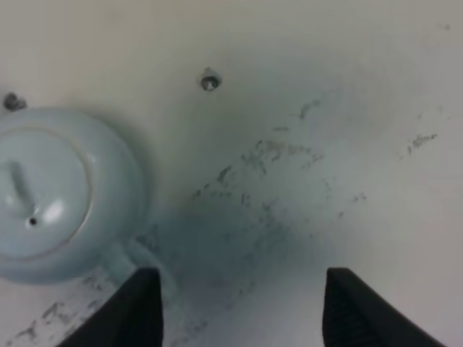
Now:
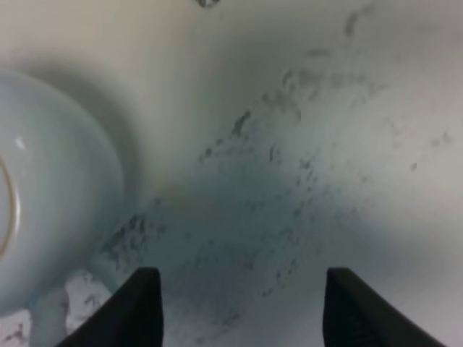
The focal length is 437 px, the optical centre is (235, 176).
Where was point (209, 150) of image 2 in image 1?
[199, 190]
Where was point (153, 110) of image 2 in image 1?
[160, 158]
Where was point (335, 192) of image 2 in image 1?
[286, 228]
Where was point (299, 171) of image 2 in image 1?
[262, 212]
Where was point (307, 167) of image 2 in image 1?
[267, 209]
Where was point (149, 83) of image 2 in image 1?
[160, 139]
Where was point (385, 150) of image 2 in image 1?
[323, 201]
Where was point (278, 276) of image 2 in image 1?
[241, 288]
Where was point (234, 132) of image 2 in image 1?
[218, 180]
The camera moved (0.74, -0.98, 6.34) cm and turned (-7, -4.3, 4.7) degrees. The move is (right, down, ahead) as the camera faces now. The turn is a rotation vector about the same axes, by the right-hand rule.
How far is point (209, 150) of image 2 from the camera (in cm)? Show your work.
Match in image 1: (199, 190)
Lens distortion: small
Without the rotation = (199, 190) rotated by (7, 4.3, -4.7) degrees = (231, 138)
Shift in x = 231 - 209 = 22 px
Pixels from centre = 231 - 235 = -4 px
Depth = (focal length · move right - pixels from centre · move ahead) / shift = (437 · 0.74 - (-4) · 6.34) / 22 = (323.38 - (-25.36)) / 22 = 348.74 / 22 = 15.9 cm
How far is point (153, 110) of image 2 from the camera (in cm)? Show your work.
Match in image 1: (160, 158)
Lens distortion: small
Without the rotation = (160, 158) rotated by (7, 4.3, -4.7) degrees = (189, 109)
Shift in x = 189 - 153 = 36 px
Pixels from centre = 189 - 235 = -46 px
Depth = (focal length · move right - pixels from centre · move ahead) / shift = (437 · 0.74 - (-46) · 6.34) / 36 = (323.38 - (-291.64)) / 36 = 615.02 / 36 = 17.1 cm
